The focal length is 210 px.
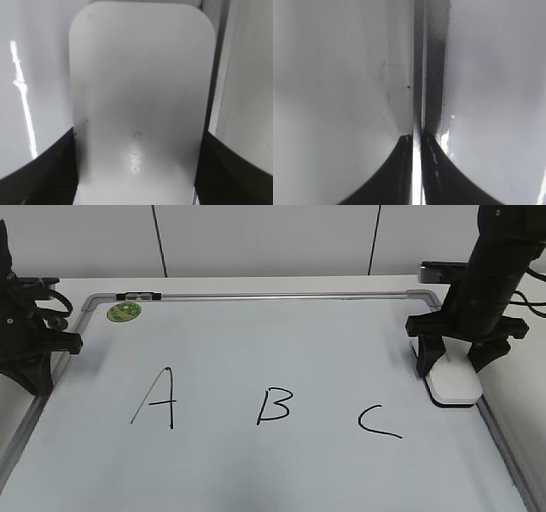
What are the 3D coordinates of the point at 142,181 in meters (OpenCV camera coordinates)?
(0.003, 0.043, 0.105)

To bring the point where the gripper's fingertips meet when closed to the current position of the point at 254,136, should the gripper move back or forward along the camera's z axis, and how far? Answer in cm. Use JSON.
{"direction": "forward", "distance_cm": 2.1}

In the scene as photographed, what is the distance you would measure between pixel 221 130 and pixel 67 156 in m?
0.10

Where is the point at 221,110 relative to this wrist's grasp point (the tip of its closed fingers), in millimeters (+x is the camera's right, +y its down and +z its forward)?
(56, -15, 17)

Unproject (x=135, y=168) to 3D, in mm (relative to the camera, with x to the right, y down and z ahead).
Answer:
(-1, 36, 102)

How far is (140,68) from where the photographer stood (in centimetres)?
8.7

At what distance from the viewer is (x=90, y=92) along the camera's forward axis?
91 millimetres

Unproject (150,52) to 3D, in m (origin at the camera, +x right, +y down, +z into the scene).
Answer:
(0.005, -0.017, 0.085)

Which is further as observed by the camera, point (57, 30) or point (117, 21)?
point (57, 30)

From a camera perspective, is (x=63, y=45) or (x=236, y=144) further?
(x=236, y=144)

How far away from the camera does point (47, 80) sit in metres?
0.13

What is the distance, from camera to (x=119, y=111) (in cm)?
9.3

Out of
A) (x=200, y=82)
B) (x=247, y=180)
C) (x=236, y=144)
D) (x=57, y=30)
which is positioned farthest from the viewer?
(x=236, y=144)

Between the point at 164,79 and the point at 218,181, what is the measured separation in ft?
0.14

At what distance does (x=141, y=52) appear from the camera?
85 millimetres

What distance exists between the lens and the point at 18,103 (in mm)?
139

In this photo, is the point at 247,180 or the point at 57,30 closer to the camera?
the point at 247,180

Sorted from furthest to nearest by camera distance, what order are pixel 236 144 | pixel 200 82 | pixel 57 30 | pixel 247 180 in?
pixel 236 144, pixel 57 30, pixel 200 82, pixel 247 180

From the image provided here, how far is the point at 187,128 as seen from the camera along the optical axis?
0.09 meters

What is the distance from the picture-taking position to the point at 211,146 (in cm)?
9.0

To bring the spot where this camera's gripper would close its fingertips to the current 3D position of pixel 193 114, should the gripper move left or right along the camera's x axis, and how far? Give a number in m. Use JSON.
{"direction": "right", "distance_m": 0.026}

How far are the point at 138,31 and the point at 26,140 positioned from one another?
0.384 ft

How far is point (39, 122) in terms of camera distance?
0.467ft

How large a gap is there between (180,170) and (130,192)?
0.092ft

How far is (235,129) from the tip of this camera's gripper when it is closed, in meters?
0.07
